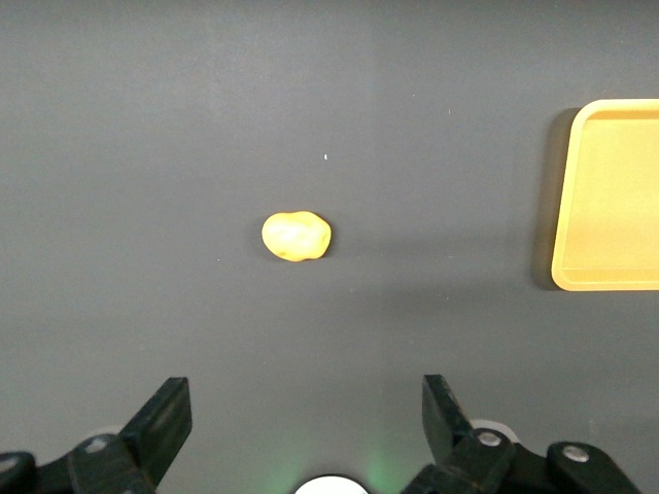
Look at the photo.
true distance the potato at (297, 235) to point (241, 73)	23 cm.
distance from camera to the potato at (297, 235)	53 cm.
camera-to-point (269, 356) distance	63 cm.
point (306, 415) z distance from camera	66 cm.
point (104, 438)–point (268, 446) distance	64 cm.
real distance point (306, 415) to point (177, 33)	60 cm.
